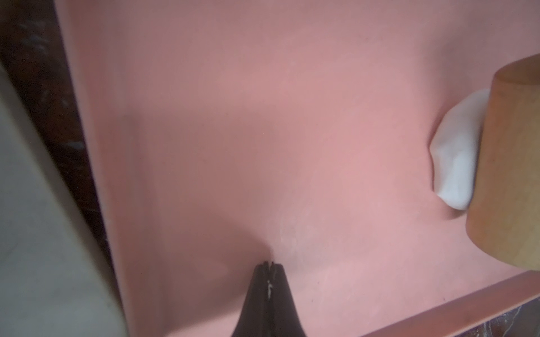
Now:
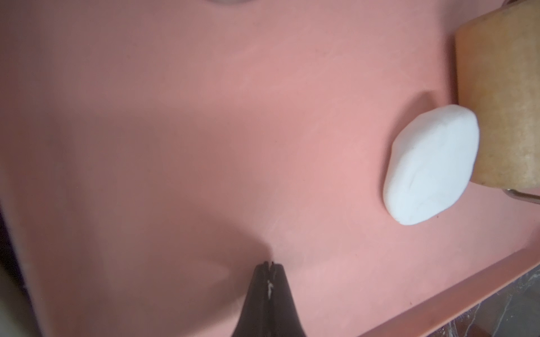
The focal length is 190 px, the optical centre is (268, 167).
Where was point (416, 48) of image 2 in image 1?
[460, 33]
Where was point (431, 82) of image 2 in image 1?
[475, 69]
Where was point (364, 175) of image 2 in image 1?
[400, 162]
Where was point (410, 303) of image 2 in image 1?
[443, 299]
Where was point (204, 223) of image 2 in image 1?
[248, 200]
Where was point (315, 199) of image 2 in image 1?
[351, 184]
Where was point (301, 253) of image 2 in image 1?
[335, 237]
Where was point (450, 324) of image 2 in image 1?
[485, 327]
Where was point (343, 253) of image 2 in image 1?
[376, 240]
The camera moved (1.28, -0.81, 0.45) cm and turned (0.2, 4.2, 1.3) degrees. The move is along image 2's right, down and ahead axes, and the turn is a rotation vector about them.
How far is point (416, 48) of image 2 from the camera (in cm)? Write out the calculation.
In image 1: (460, 33)
Lens distortion: small, but non-square pixels can throw off triangulation
Depth ≈ 11.0 cm
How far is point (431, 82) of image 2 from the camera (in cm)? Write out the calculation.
In image 1: (475, 69)
Lens distortion: small
Corrected for the turn = (475, 69) rotated by (-0.2, -4.2, -1.3) degrees = (444, 73)
Shift in x = 444 − 431 = 13 px
Pixels from centre = 444 − 268 = 176 px
Depth = (focal length × move right − pixels from centre × move ahead) / shift = (190 × 1.28 − 176 × 0.45) / 13 = (243.2 − 79.2) / 13 = 164 / 13 = 12.6 cm
